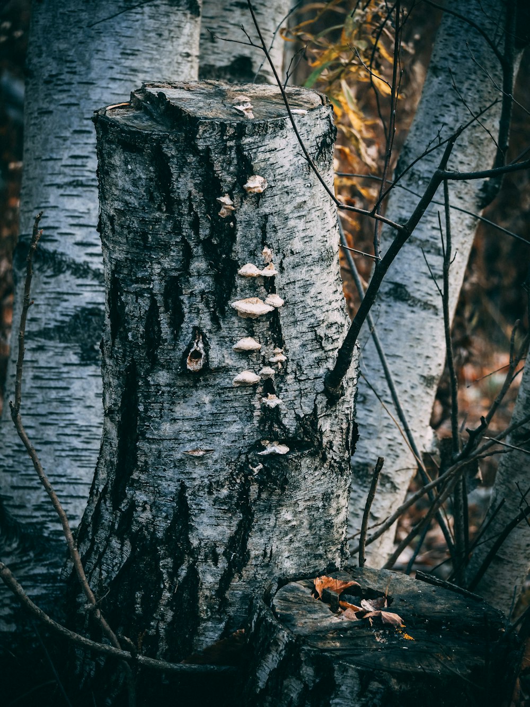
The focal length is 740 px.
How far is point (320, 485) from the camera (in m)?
0.798
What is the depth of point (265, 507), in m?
0.772
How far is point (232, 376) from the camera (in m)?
0.757
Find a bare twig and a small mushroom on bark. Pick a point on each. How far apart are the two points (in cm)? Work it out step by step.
Bare twig: at (37, 462), depth ≈ 78.4 cm
Small mushroom on bark: at (252, 307), depth ≈ 74.7 cm
Difference across the image ≈ 27.9 cm
Depth difference = 78.4 - 74.7 = 3.7 cm
Straight-line distance = √(difference across the image² + depth difference²) = √(27.9² + 3.7²) = 28.1 cm
